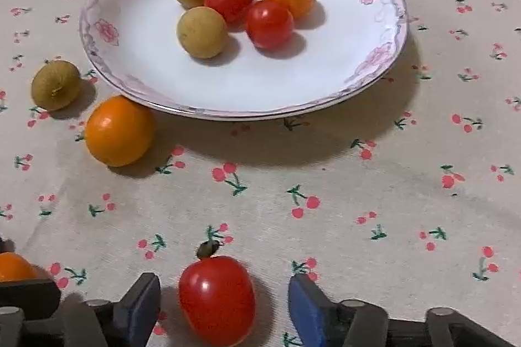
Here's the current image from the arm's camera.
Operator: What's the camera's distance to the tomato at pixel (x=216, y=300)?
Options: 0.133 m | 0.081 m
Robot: 0.133 m
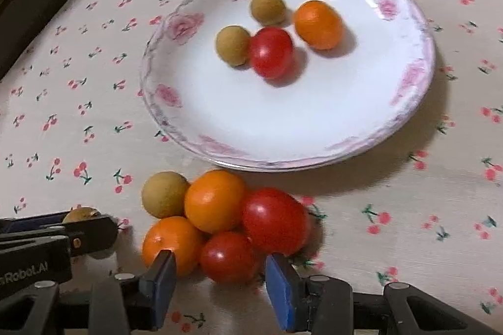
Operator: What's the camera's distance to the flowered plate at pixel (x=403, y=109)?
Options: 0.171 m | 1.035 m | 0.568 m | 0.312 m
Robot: 0.171 m
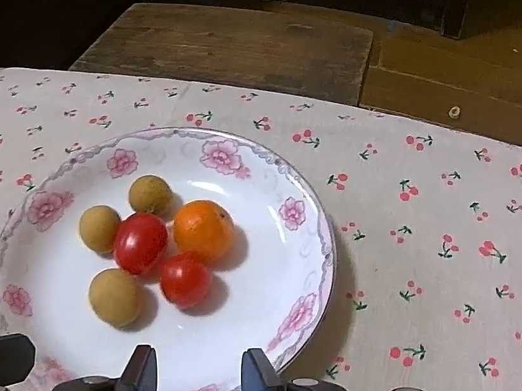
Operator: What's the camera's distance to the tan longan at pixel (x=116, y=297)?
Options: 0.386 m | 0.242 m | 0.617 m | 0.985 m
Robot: 0.242 m
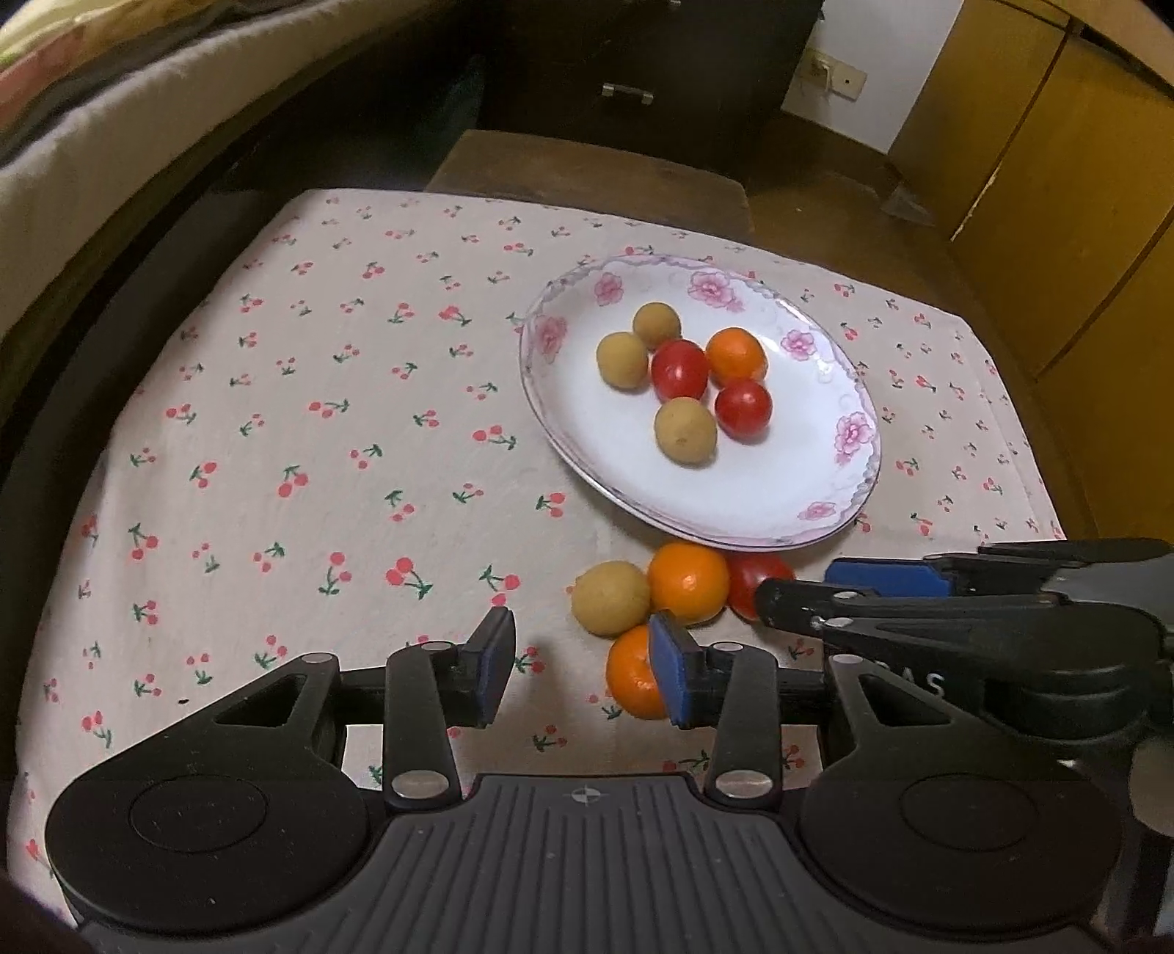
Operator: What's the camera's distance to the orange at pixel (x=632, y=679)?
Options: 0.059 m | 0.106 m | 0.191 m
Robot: 0.191 m
